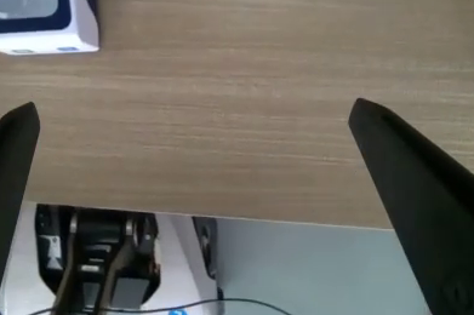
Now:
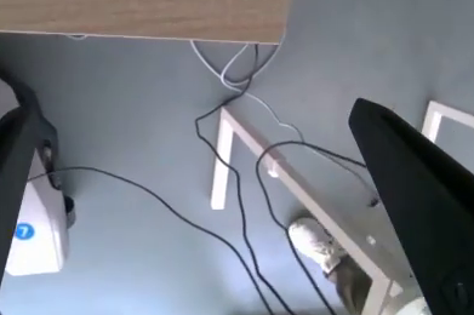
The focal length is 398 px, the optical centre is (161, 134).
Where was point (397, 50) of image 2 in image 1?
out of view
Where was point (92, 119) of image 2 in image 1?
[295, 249]
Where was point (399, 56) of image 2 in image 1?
out of view
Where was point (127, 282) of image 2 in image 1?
out of view
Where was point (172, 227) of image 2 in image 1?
out of view
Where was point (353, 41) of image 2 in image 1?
out of view
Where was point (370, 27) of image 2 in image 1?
out of view
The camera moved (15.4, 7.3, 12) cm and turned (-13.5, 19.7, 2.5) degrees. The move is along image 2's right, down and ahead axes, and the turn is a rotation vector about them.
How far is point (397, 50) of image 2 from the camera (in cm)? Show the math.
In image 1: out of view, so can't triangulate
Depth: about 111.5 cm
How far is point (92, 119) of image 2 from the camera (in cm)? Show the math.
In image 1: (295, 249)
Lens distortion: small
With the camera's turn undone = (295, 249) rotated by (13.5, -19.7, -2.5) degrees = (153, 146)
Shift in x = 153 - 92 = 61 px
Pixels from centre = 153 - 161 = -8 px
Depth = (focal length * move right - pixels from centre * move ahead) / shift = (398 * 15.4 - (-8) * 12) / 61 = (6129.2 - (-96)) / 61 = 6225.2 / 61 = 102.1 cm
